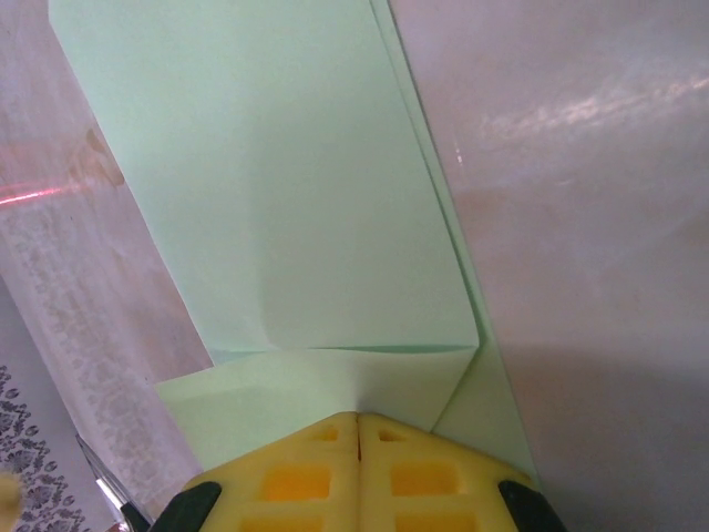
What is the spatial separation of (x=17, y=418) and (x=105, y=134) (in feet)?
2.014

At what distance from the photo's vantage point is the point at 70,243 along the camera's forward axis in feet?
0.721

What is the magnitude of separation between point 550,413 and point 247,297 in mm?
73

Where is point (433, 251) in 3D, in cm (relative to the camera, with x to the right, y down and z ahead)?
(1.2, -0.3, 6.4)

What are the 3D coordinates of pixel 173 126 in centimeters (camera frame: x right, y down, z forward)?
(-4.3, -3.4, 10.3)

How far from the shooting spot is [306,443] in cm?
7.6

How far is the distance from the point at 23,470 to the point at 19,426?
6.0 centimetres

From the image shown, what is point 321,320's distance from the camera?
0.090 meters

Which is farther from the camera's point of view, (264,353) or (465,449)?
(264,353)

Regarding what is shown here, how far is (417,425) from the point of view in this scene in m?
0.081

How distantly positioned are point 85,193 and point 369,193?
15.0 cm

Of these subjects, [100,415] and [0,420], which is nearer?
[100,415]

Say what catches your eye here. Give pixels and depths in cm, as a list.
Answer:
- paper [277, 188]: 8.4 cm

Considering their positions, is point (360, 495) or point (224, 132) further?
point (224, 132)

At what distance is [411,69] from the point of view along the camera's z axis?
56mm

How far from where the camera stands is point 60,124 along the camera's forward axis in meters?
0.161

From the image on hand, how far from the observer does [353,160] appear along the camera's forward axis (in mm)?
68

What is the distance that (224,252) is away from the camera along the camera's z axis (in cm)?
10.8
